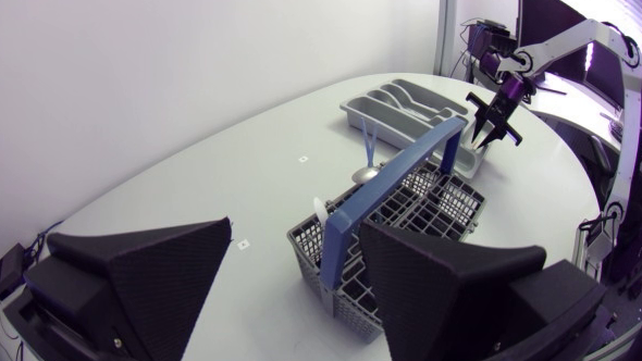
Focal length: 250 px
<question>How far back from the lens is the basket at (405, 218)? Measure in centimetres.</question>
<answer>Roughly 26.2 centimetres.</answer>
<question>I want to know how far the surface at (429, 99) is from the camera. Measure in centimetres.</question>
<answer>I'd estimate 66.7 centimetres.</answer>
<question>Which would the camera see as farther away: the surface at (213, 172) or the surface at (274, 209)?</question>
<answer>The surface at (213, 172) lies farther out.</answer>
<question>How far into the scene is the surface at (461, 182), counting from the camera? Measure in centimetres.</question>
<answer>Somewhere near 29.4 centimetres.</answer>
